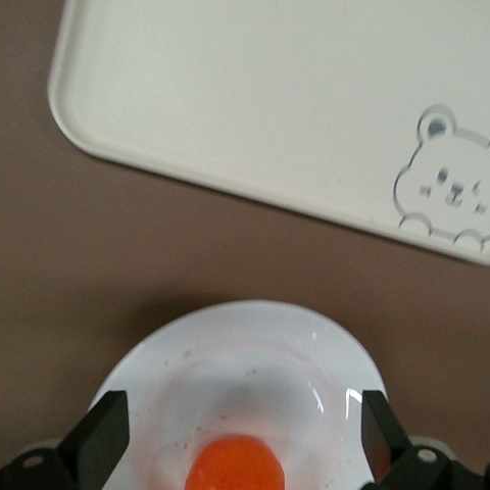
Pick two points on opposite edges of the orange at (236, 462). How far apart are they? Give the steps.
Actual span ≈ 6.3 cm
Endpoints: (194, 462), (279, 462)
Span in the image = 279 - 194 = 85 px
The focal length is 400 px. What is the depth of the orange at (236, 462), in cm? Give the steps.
Depth = focal length * actual span / span in the image = 400 * 6.3 / 85 = 29.6 cm
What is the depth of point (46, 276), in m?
0.26
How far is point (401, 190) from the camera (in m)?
0.32
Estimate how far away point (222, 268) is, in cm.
29.1
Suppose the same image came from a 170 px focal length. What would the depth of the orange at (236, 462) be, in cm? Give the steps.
Depth = focal length * actual span / span in the image = 170 * 6.3 / 85 = 12.6 cm
